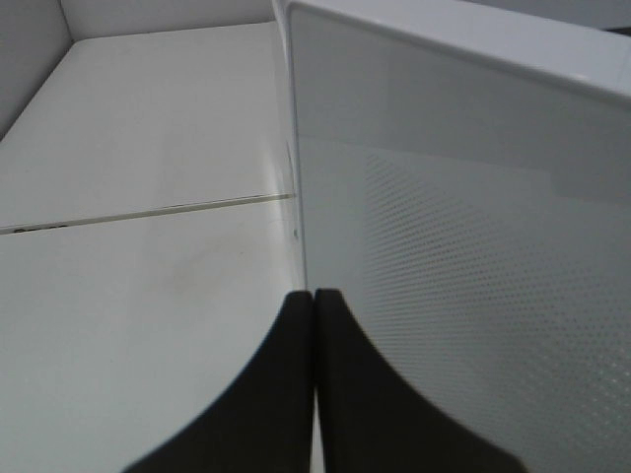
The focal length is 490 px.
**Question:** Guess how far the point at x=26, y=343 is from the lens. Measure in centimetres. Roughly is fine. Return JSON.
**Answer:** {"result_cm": 40}

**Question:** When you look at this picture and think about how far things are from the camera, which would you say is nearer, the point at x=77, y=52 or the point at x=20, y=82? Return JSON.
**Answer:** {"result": "point at x=20, y=82"}

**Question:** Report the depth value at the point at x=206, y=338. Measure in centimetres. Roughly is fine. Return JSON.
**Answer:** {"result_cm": 39}

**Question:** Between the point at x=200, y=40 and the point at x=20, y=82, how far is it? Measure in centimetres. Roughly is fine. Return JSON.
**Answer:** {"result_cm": 36}

